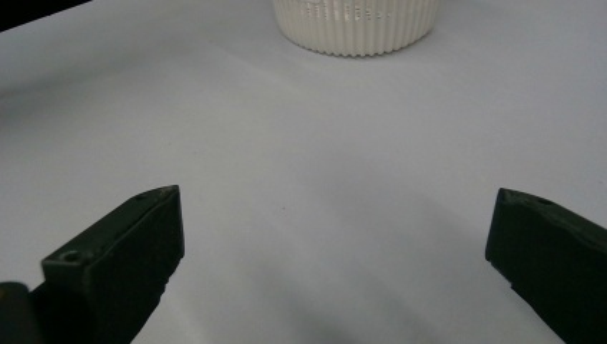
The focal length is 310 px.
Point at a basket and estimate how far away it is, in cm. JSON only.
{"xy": [358, 25], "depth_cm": 22.9}
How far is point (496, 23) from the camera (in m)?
0.258
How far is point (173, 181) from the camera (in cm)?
19.3
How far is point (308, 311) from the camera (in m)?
0.131
